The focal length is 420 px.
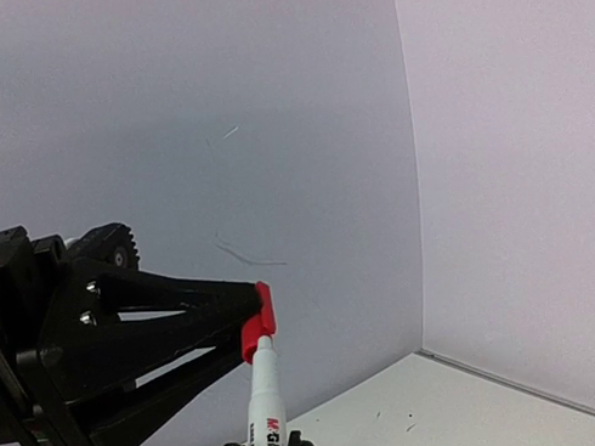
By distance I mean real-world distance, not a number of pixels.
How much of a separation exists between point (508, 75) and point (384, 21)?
26.2cm

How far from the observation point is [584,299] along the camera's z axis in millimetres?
544

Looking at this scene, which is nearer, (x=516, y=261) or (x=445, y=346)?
(x=516, y=261)

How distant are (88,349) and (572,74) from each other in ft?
2.173

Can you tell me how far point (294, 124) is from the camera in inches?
24.50

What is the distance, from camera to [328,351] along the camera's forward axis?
2.266 feet

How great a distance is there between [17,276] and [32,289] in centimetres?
1.1

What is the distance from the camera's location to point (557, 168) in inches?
21.92

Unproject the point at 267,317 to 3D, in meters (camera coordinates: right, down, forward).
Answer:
(-0.011, 0.035, 0.151)

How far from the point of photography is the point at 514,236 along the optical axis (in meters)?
0.642

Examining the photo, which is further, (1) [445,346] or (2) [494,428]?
(1) [445,346]

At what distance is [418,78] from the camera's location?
2.445ft

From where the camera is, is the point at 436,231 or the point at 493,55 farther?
the point at 436,231

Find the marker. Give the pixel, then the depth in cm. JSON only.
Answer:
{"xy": [267, 425], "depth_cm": 9.5}

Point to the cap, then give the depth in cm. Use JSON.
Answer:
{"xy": [266, 317], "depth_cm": 15.1}

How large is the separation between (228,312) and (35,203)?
0.391 m

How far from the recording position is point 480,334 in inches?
28.50

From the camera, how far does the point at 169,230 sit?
1.699ft

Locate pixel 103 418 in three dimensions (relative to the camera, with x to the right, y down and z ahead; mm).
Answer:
(-65, 66, 121)
